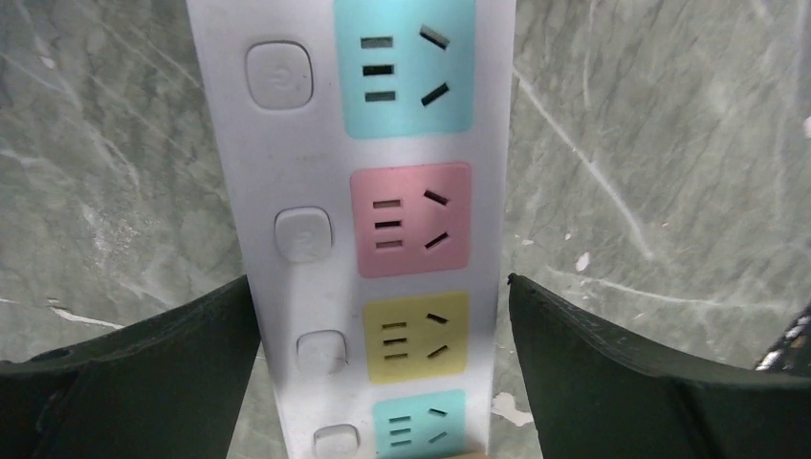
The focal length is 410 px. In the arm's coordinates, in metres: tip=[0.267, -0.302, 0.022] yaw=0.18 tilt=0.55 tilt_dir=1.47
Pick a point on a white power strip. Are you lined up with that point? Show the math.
White power strip: pixel (359, 85)
Going straight down, the gripper lands at: (387, 280)
Gap right in the picture ≈ -0.009 m
Gap up in the picture ≈ 0.068 m
Picture right, in the arm's axes = (cos(yaw), sin(yaw)) = (cos(0.18), sin(0.18)) = (0.984, 0.179)
Picture up, in the arm's axes = (-sin(yaw), cos(yaw)) = (-0.179, 0.984)
Move = gap right × picture right + gap up × picture up = -0.009 × (0.984, 0.179) + 0.068 × (-0.179, 0.984) = (-0.021, 0.065) m
Target = tip + move = (0.267, -0.302) + (-0.021, 0.065) = (0.246, -0.237) m
Length of the move = √((-0.021)² + 0.065²) = 0.068 m
Lined up (within 0.02 m)? 0.068 ≥ 0.02, so no
